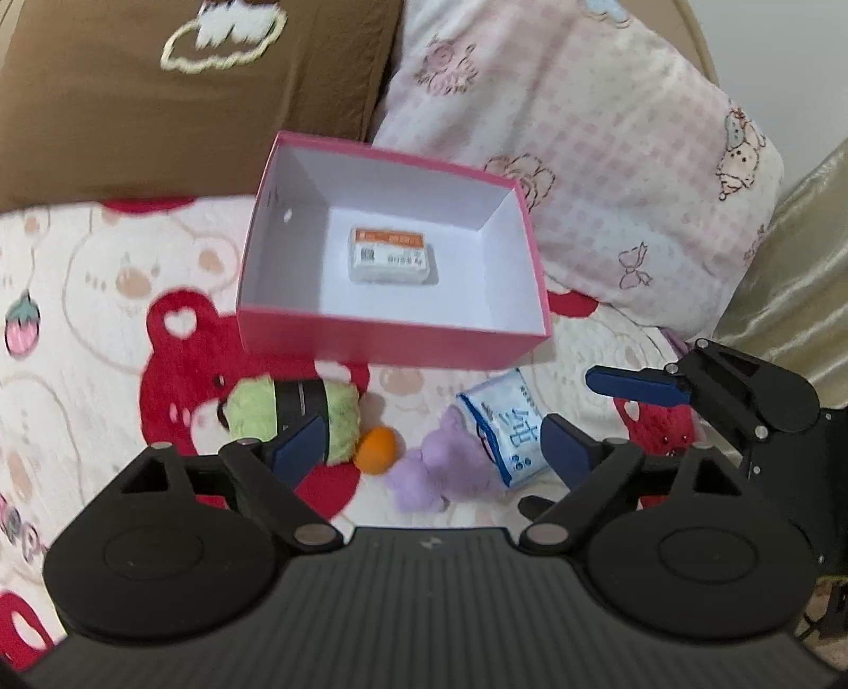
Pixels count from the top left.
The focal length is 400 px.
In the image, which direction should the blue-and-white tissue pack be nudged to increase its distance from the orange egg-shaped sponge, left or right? right
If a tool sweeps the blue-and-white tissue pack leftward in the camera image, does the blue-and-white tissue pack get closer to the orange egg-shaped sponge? yes
